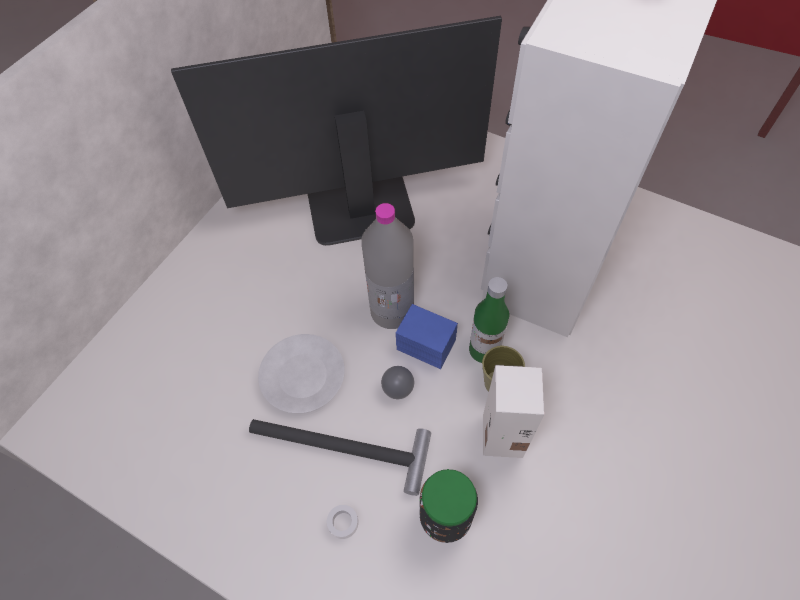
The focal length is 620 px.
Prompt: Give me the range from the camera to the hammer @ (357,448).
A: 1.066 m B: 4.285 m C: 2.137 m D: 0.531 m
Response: A: 1.066 m

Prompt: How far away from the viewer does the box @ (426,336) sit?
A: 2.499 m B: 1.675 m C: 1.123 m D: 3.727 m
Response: C: 1.123 m

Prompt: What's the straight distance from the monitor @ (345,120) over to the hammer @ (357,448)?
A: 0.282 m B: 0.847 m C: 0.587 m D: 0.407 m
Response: C: 0.587 m

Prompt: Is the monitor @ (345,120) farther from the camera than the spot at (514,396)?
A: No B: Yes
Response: B: Yes

